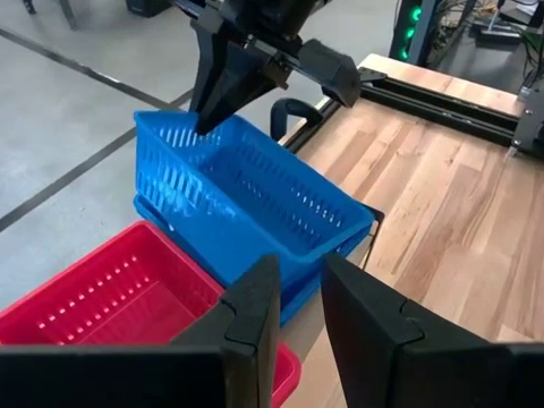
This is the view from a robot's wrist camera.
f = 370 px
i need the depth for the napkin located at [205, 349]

Not visible

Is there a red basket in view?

Yes

